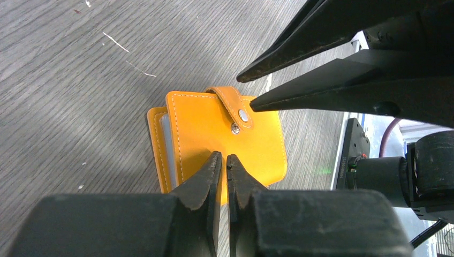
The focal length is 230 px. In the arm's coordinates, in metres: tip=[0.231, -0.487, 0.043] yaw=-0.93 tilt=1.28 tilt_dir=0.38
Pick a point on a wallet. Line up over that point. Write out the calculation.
Wallet: at (207, 122)
Where the gripper would land: (201, 162)
Gap right in the image ~ -0.012 m, ignoring height (the point only appears right of the landing spot because of the viewpoint)
Gap up in the image ~ 0.022 m
Image right, in the arm's axes = (cos(yaw), sin(yaw)) = (cos(-0.93), sin(-0.93)) = (0.598, -0.802)
Image up, in the arm's axes = (-sin(yaw), cos(yaw)) = (0.802, 0.598)
Move = gap right * image right + gap up * image up = -0.012 * (0.598, -0.802) + 0.022 * (0.802, 0.598) = (0.010, 0.023) m
Target = tip + move = (0.231, -0.487) + (0.010, 0.023) = (0.241, -0.464) m
Distance to move = sqrt(0.010**2 + 0.023**2) = 0.025 m
Already lined up (within 0.02 m)? 0.025 >= 0.02, so no
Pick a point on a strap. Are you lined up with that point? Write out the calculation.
Strap: at (227, 93)
Where the gripper would land: (201, 162)
Gap right in the image ~ 0.003 m
Gap up in the image ~ 0.046 m
Image right, in the arm's axes = (cos(yaw), sin(yaw)) = (cos(-0.93), sin(-0.93)) = (0.598, -0.802)
Image up, in the arm's axes = (-sin(yaw), cos(yaw)) = (0.802, 0.598)
Move = gap right * image right + gap up * image up = 0.003 * (0.598, -0.802) + 0.046 * (0.802, 0.598) = (0.039, 0.025) m
Target = tip + move = (0.231, -0.487) + (0.039, 0.025) = (0.270, -0.462) m
Distance to move = sqrt(0.039**2 + 0.025**2) = 0.046 m
Lined up (within 0.02 m)? 0.046 >= 0.02, so no
